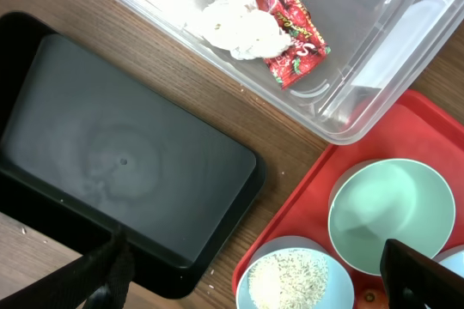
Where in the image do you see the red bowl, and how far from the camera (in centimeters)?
This image doesn't seem to have a red bowl in it.

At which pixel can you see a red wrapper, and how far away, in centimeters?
[297, 45], 25.2 cm

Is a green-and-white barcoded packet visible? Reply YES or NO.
NO

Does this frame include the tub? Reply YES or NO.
YES

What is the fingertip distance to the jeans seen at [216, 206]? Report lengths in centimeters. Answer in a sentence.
The camera can't see the jeans from here.

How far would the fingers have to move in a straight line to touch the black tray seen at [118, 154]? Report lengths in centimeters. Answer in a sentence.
The black tray seen at [118, 154] is 25.4 cm away.

